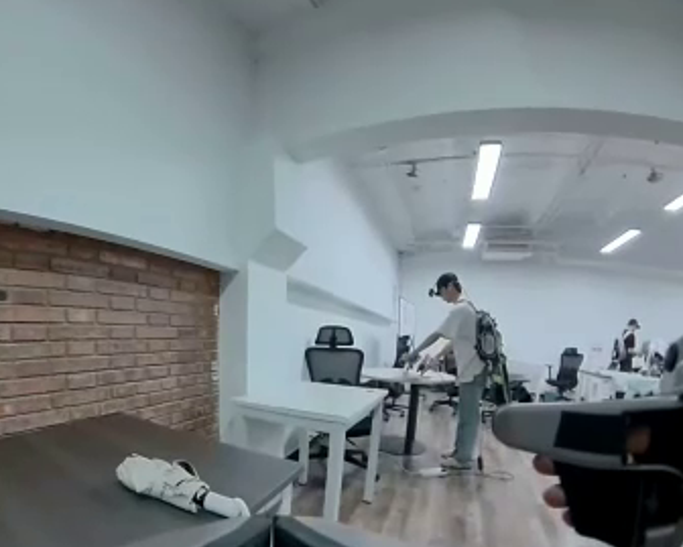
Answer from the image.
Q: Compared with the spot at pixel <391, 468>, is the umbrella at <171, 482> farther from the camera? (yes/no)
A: No
